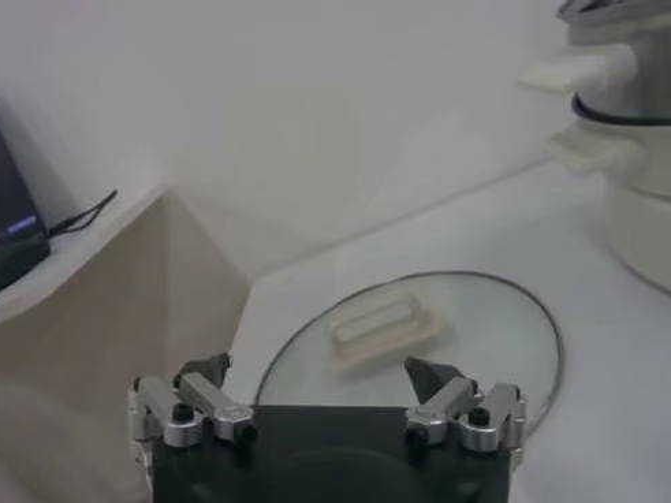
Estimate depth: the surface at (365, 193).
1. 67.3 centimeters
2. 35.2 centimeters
1
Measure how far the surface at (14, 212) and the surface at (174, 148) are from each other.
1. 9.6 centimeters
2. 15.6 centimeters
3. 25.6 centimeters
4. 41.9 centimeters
3
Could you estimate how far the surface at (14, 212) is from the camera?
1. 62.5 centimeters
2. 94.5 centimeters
1
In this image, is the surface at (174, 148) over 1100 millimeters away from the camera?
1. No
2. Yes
1
